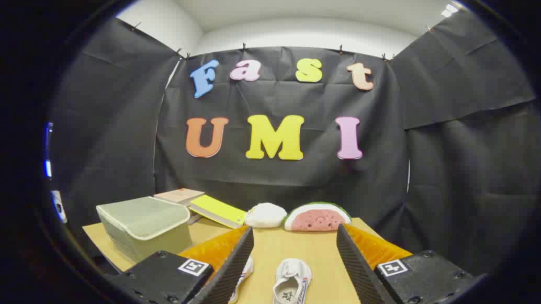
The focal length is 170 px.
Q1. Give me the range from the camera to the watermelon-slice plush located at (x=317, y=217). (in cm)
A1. About 62.1cm.

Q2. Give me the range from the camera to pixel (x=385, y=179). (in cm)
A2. About 89.4cm.

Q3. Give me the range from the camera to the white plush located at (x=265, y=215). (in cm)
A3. About 67.8cm.

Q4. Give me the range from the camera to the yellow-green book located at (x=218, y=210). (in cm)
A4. About 70.3cm.

